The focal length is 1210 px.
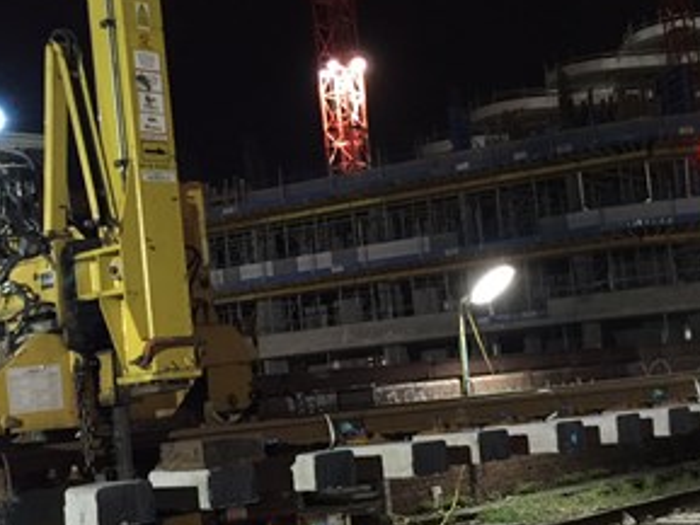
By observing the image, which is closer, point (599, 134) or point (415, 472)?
point (415, 472)

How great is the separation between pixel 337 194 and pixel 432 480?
35905 mm

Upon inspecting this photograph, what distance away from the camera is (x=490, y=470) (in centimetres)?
1742

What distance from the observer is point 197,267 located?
9.16 meters

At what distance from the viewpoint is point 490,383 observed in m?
26.8

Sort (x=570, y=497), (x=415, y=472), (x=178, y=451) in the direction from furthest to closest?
1. (x=570, y=497)
2. (x=415, y=472)
3. (x=178, y=451)

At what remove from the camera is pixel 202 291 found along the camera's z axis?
916cm

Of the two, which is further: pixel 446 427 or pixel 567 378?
pixel 567 378

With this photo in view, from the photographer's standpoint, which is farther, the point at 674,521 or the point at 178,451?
the point at 674,521

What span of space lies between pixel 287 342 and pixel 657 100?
24.1 m

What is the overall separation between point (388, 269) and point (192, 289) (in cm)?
4178

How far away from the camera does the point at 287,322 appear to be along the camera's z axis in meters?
54.3

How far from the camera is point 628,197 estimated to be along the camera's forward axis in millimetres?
47654

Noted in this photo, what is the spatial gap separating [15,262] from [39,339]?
3.14 ft

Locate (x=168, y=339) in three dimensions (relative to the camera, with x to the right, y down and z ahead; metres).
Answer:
(-1.10, 0.47, 7.27)

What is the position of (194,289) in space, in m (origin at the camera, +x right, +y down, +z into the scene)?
(-1.18, 0.20, 9.14)

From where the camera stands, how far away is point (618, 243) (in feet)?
151

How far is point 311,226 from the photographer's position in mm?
54376

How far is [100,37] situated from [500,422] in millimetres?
5279

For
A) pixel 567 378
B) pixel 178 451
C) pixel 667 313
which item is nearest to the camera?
pixel 178 451

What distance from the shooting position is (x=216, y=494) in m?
7.01

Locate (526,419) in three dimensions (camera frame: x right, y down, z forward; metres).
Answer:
(1.62, 1.45, 11.20)

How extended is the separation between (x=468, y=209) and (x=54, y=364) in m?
43.5
